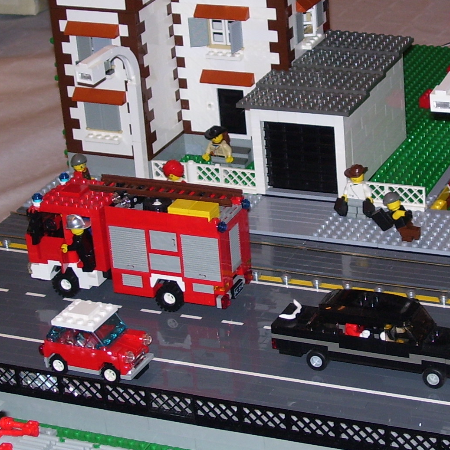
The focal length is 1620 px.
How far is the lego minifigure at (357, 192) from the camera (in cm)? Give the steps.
Opposite edges: (366, 166), (366, 216)
Physical size ≈ 3.9 cm
Size in pixels = 216 − 166 = 50 px
Distance from the camera = focal length × physical size / size in pixels = 1620 × 3.9 / 50 = 126.4 cm
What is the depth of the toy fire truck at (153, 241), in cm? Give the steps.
Opposite edges: (25, 233), (250, 253)
Physical size ≈ 16.4 cm
Size in pixels = √((250 − 25)² + (253 − 233)²) = 226 px
Distance from the camera = focal length × physical size / size in pixels = 1620 × 16.4 / 226 = 117.6 cm
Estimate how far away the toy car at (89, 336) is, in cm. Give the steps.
Opposite edges: (43, 341), (151, 341)
Physical size ≈ 7.3 cm
Size in pixels = 151 − 43 = 108 px
Distance from the camera = focal length × physical size / size in pixels = 1620 × 7.3 / 108 = 109.5 cm
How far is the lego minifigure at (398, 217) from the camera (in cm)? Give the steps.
Opposite edges: (383, 196), (418, 240)
Physical size ≈ 4.2 cm
Size in pixels = √((418 − 383)² + (240 − 196)²) = 56 px
Distance from the camera = focal length × physical size / size in pixels = 1620 × 4.2 / 56 = 121.5 cm
